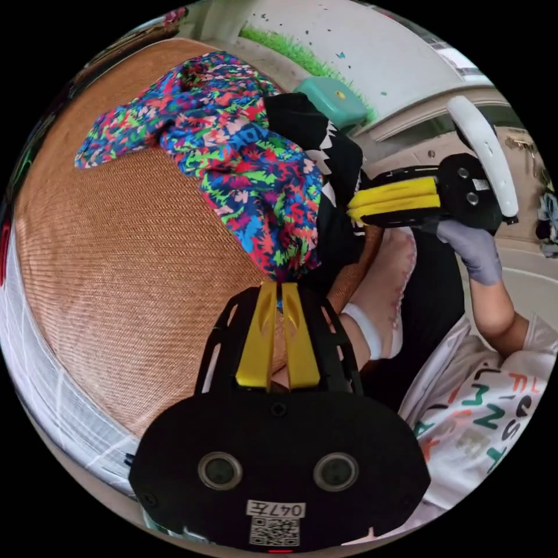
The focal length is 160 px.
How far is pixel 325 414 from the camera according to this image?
4.5cm
